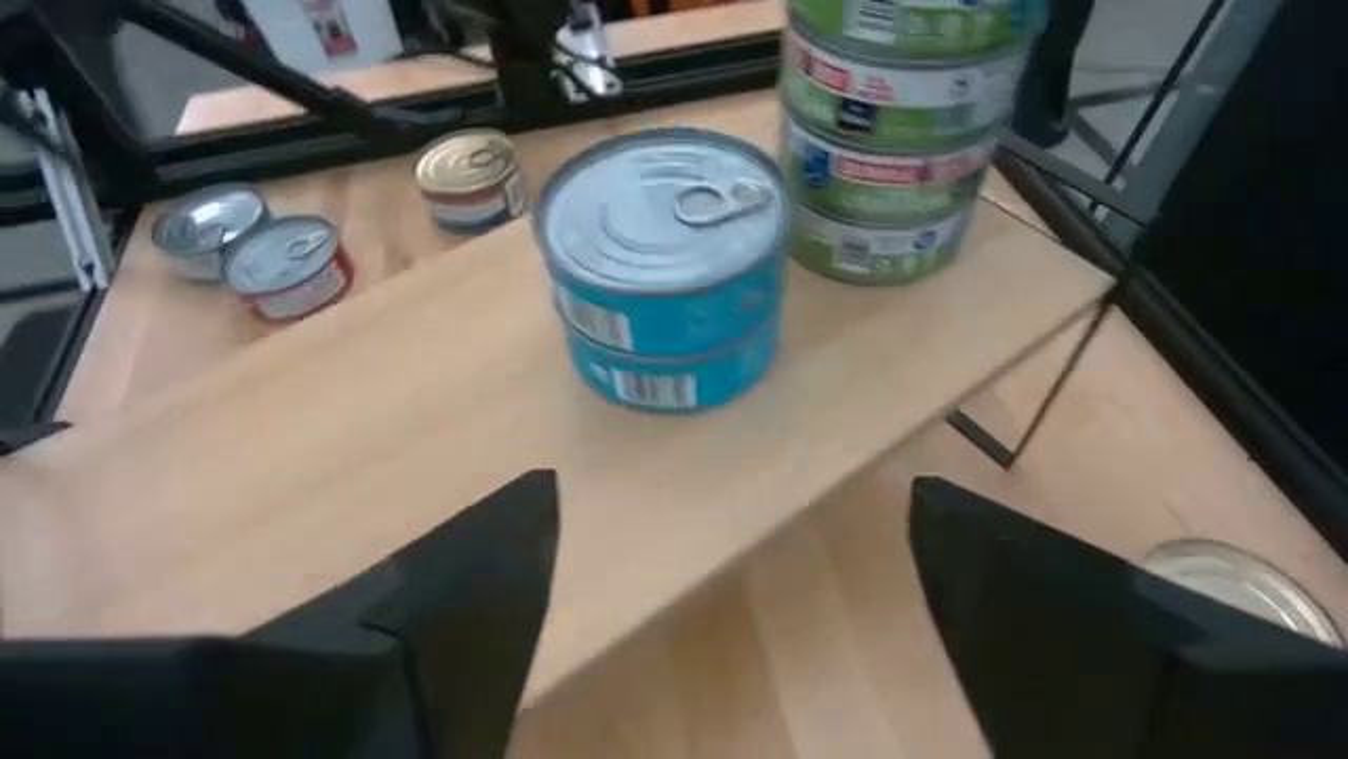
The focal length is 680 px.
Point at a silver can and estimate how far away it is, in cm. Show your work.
Position in the image: (213, 213)
Endpoints: (173, 265), (250, 187)
Size in pixels = √((250 − 173)² + (265 − 187)²) = 110 px
Actual size ≈ 8.9 cm
Depth = focal length × actual size ÷ size in pixels = 680 × 8.9 ÷ 110 = 55.0 cm
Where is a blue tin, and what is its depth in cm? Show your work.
Position in the image: (662, 213)
Endpoints: (540, 243), (784, 243)
Size in pixels = 784 − 540 = 244 px
Actual size ≈ 7.7 cm
Depth = focal length × actual size ÷ size in pixels = 680 × 7.7 ÷ 244 = 21.5 cm
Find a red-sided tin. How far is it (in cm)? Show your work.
Position in the image: (287, 266)
Endpoints: (238, 294), (340, 243)
Size in pixels = √((340 − 238)² + (294 − 243)²) = 114 px
Actual size ≈ 7.8 cm
Depth = focal length × actual size ÷ size in pixels = 680 × 7.8 ÷ 114 = 46.5 cm
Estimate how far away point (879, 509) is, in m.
0.378
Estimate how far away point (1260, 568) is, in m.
0.304
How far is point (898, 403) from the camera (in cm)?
24.4
